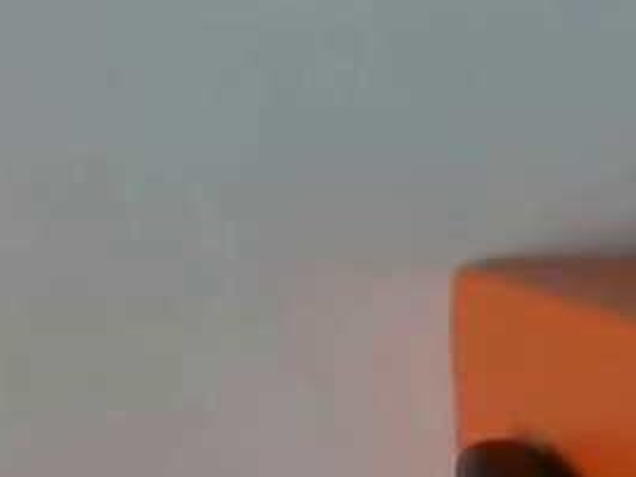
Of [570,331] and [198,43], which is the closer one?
[570,331]

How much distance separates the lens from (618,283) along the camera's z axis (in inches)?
5.06

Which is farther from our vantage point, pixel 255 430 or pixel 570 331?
pixel 255 430

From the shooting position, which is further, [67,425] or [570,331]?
[67,425]

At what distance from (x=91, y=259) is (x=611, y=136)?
5.7 centimetres

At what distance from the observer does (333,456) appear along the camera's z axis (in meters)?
0.15

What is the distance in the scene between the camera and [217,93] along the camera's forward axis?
143 mm

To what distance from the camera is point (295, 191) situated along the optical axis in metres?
0.15

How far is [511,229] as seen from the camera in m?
0.15

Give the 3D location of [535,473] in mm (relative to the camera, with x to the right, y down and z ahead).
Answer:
(16, 17, 109)

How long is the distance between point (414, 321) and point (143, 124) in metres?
0.03

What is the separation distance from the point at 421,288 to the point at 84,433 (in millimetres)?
37

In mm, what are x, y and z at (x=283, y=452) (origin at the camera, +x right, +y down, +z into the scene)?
(-3, 21, 147)

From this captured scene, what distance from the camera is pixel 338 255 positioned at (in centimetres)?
14.8

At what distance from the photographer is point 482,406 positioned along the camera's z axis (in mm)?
139

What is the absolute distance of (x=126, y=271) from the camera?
0.466ft

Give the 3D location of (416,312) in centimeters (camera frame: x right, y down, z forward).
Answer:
(1.0, 0.8, 15.0)

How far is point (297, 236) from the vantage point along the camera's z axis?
0.15 metres
